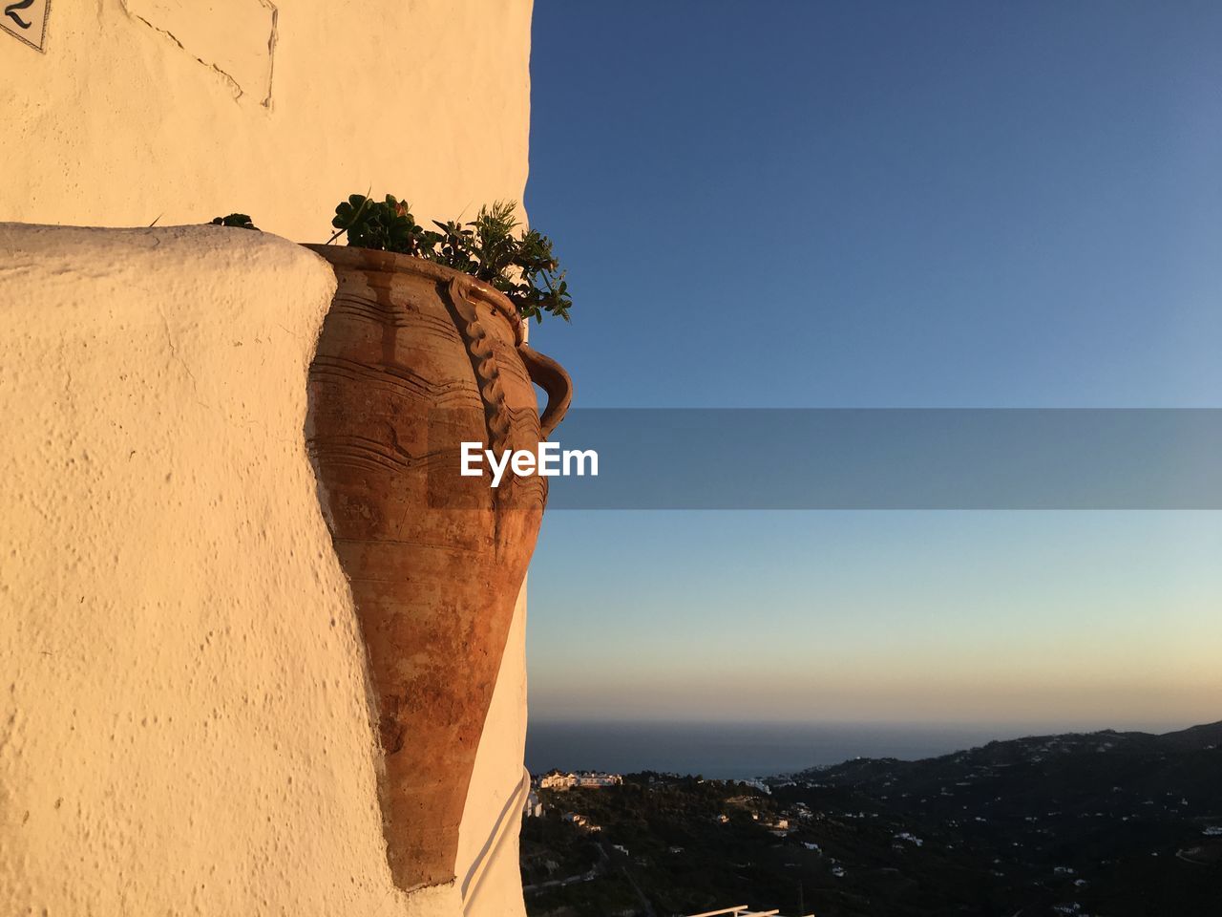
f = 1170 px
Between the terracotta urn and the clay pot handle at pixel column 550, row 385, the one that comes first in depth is the terracotta urn.
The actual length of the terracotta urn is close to 0.65m.
